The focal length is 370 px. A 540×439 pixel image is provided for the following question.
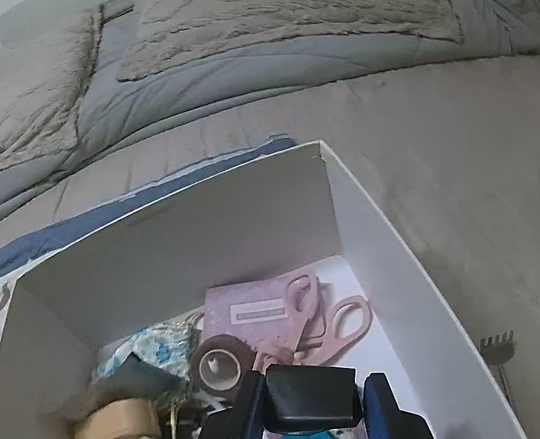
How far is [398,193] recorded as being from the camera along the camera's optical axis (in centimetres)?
38.0

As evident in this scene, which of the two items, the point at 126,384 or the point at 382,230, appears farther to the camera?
the point at 126,384

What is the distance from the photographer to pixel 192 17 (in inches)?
24.57

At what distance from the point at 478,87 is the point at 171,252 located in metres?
0.572

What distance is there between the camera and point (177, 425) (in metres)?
0.209

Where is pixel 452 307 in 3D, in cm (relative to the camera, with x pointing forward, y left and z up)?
(26.5, -14.9, -6.8)

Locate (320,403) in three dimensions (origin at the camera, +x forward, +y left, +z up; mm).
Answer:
(98, -14, -55)

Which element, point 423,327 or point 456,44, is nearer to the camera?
point 423,327

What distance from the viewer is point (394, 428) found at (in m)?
0.076

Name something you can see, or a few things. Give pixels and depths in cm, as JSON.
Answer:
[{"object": "black case", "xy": [310, 396], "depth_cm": 10.1}]

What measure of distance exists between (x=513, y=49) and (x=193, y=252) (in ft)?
2.609

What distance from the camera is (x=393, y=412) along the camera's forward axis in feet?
0.271

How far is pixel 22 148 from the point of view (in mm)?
613

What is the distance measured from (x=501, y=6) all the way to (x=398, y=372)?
0.853 metres

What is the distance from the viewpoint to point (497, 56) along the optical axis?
2.059 ft

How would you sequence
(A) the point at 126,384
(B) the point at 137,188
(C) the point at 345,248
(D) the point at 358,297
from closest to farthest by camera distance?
(A) the point at 126,384 < (D) the point at 358,297 < (C) the point at 345,248 < (B) the point at 137,188

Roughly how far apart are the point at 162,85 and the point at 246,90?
0.520ft

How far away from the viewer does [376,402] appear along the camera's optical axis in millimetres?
90
